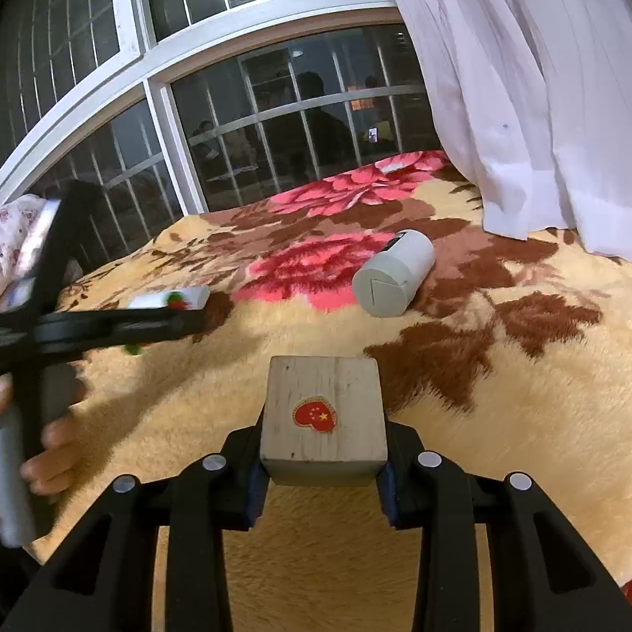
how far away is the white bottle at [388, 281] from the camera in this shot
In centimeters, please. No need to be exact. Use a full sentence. The white bottle at [388, 281] appears at a camera distance of 23 cm.
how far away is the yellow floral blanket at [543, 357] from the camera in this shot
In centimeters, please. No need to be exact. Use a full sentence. The yellow floral blanket at [543, 357] appears at a camera distance of 14 cm.
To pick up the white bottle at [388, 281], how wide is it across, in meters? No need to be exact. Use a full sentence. In reality, the white bottle at [388, 281] is 0.04 m wide.
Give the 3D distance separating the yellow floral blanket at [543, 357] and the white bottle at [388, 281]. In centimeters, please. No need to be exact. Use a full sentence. The real-world distance between the yellow floral blanket at [543, 357] and the white bottle at [388, 281] is approximately 13 cm.
